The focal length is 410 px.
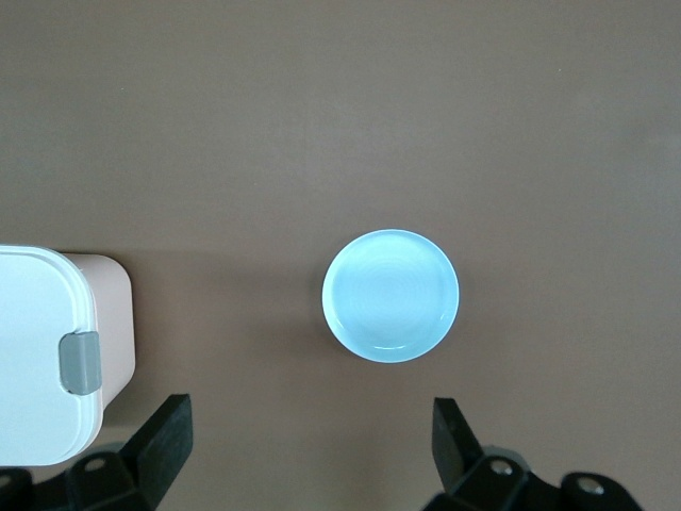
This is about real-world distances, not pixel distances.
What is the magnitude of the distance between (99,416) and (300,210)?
33.9 cm

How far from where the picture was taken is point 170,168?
0.555 m

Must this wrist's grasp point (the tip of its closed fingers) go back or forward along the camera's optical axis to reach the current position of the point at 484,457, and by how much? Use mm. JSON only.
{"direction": "back", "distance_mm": 52}

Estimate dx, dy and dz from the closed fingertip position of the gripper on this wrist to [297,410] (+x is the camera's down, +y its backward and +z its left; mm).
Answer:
(163, -433, 56)

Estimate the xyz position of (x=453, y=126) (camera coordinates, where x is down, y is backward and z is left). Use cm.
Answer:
(-17.5, -54.9, -14.8)

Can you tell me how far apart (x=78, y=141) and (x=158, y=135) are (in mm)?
109

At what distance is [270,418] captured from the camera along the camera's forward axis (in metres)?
0.598

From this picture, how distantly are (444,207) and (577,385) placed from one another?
0.327m

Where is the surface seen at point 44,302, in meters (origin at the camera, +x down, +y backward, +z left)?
(0.047, -0.424, 0.311)

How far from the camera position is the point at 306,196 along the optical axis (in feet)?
1.837

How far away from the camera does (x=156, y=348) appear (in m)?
0.586

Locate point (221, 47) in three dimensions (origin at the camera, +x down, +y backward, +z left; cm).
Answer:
(-27.5, -53.6, 15.9)

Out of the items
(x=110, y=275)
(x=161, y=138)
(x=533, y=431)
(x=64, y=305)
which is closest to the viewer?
(x=64, y=305)

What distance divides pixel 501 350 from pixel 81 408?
52.9 centimetres

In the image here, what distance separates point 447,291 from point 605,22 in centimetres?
40.7

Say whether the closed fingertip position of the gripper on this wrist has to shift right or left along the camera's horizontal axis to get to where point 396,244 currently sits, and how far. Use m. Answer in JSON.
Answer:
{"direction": "right", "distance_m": 0.083}

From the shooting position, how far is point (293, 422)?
59.9cm

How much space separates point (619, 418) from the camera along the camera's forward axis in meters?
0.600

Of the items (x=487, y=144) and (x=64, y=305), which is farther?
(x=487, y=144)

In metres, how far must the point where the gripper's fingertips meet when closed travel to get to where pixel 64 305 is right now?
0.381

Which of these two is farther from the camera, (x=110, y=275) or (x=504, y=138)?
(x=504, y=138)

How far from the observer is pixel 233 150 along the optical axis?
0.552m

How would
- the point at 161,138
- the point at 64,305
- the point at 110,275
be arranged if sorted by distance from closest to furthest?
1. the point at 64,305
2. the point at 110,275
3. the point at 161,138

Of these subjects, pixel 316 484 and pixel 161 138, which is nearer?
pixel 161 138

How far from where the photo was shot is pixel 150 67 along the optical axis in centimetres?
53.9

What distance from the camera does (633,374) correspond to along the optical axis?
59.1 centimetres

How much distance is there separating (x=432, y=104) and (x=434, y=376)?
0.377 meters
